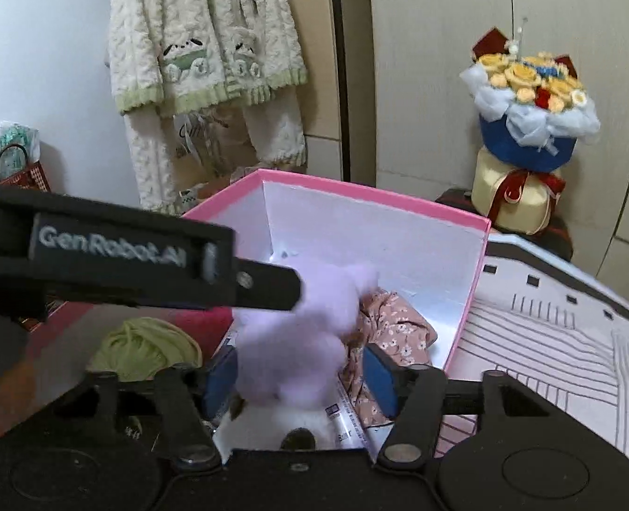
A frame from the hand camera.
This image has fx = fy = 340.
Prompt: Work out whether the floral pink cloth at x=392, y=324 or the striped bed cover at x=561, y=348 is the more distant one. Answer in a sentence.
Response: Comparing the striped bed cover at x=561, y=348 and the floral pink cloth at x=392, y=324, the more distant object is the striped bed cover.

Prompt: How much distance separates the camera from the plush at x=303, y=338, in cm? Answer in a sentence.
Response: From where the picture was taken, the plush at x=303, y=338 is about 17.4 centimetres away.

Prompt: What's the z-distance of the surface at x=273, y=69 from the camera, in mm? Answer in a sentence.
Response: The estimated depth of the surface at x=273, y=69 from the camera is 903 millimetres.

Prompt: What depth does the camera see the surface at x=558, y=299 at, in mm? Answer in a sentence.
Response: The distance from the camera to the surface at x=558, y=299 is 307 millimetres.

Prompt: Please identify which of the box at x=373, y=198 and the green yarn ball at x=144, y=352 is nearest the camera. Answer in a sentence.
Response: Comparing the box at x=373, y=198 with the green yarn ball at x=144, y=352, the nearer to the camera is the green yarn ball.

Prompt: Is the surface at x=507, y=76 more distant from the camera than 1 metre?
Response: No.

